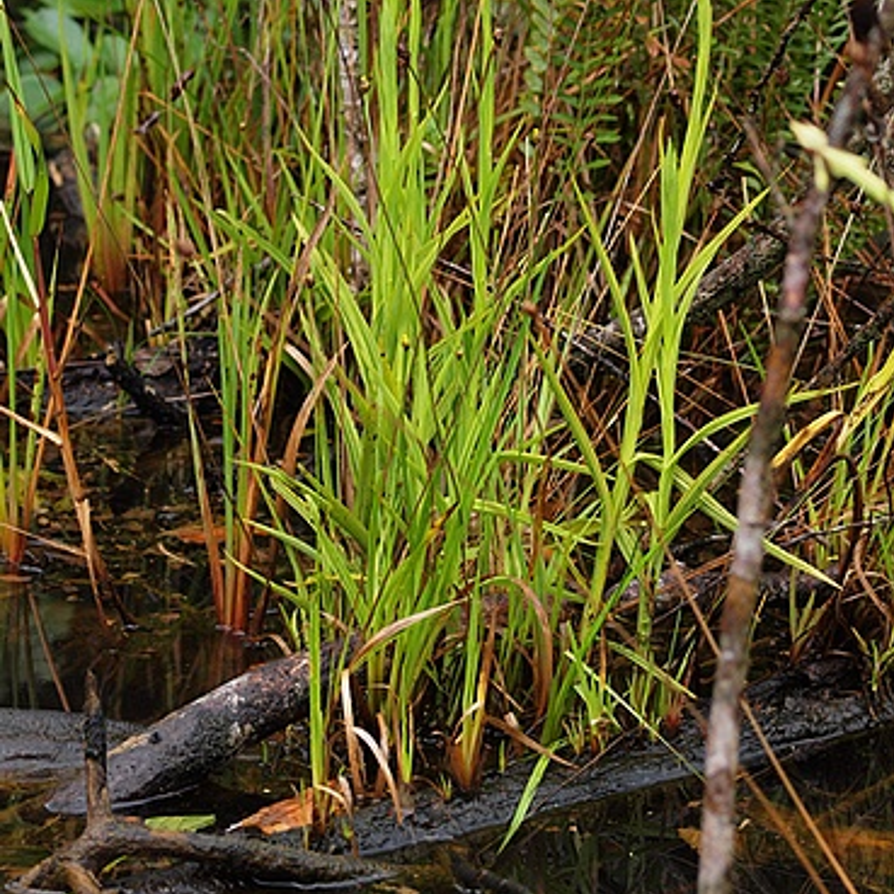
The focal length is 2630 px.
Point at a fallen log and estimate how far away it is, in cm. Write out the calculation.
Location: (204, 732)
Opposite edges: (59, 812), (352, 643)
Size in pixels = √((352 - 59)² + (812 - 643)²) = 338 px
Actual size ≈ 26.3 cm
Distance = focal length × actual size / size in pixels = 2630 × 26.3 / 338 = 204.6 cm
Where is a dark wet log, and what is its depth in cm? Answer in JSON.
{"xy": [643, 769], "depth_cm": 207.6}
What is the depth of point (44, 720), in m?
2.135
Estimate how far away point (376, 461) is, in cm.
206.7
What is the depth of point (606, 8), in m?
2.618
